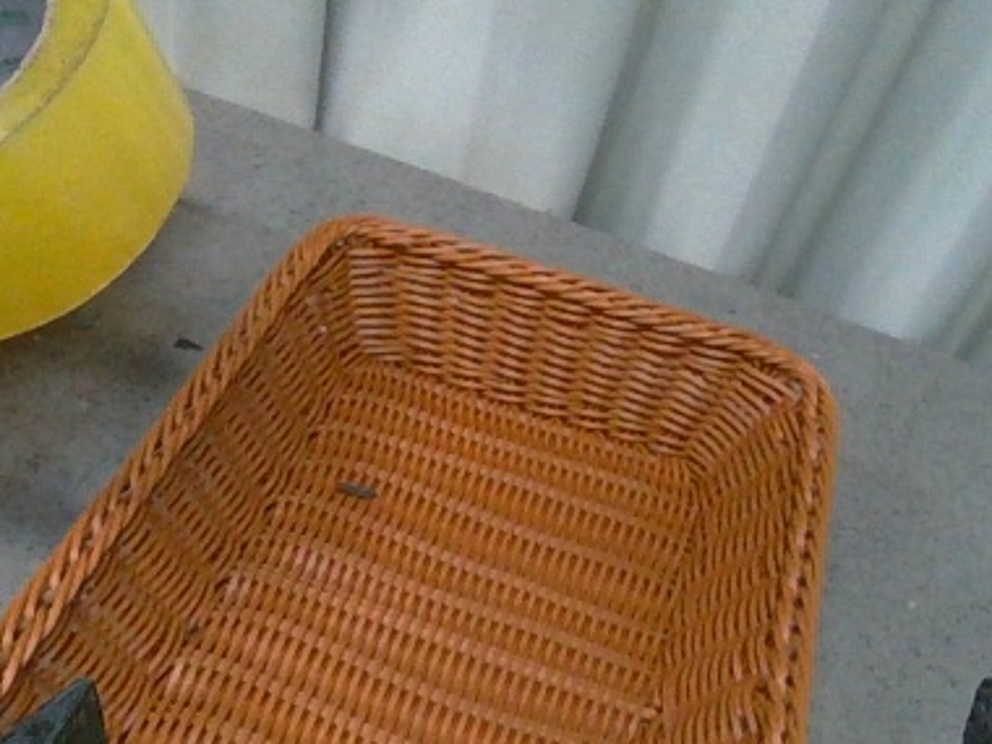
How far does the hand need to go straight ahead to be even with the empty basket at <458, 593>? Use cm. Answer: 25.4
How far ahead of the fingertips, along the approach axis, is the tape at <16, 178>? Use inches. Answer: 6.1
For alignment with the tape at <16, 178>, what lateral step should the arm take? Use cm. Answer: left by 10.0
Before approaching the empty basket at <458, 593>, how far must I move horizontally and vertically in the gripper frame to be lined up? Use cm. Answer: right by 0.1; down by 17.4
